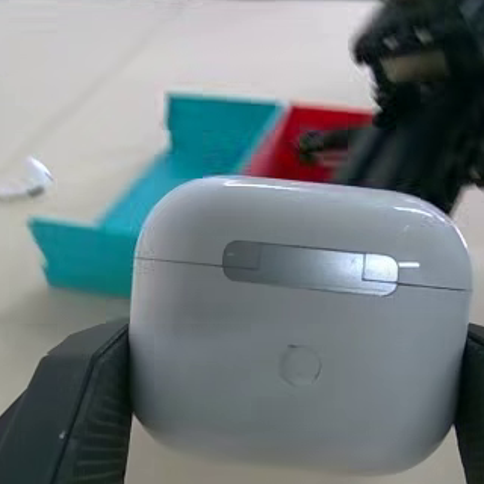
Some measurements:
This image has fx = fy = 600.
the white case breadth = 5.2 cm
